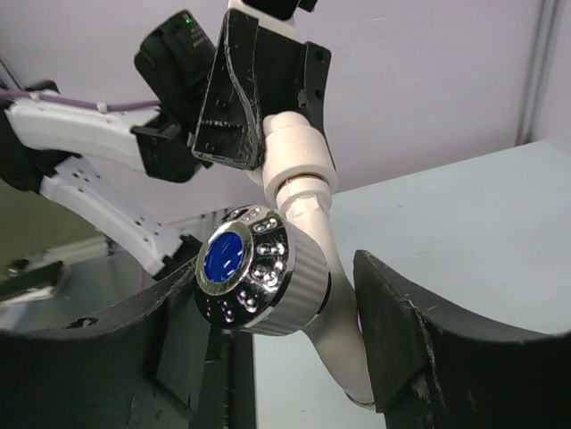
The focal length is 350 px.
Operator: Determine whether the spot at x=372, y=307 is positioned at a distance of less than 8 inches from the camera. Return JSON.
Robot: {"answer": true}
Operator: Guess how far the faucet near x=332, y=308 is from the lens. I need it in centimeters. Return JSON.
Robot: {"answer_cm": 13.1}
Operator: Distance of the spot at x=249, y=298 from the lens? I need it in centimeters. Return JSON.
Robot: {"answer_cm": 10.0}
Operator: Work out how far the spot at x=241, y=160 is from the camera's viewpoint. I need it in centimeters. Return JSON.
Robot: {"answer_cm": 18.7}
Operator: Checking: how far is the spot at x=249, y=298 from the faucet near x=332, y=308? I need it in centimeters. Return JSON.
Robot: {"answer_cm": 4.3}
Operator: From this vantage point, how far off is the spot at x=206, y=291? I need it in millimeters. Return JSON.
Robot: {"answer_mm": 107}
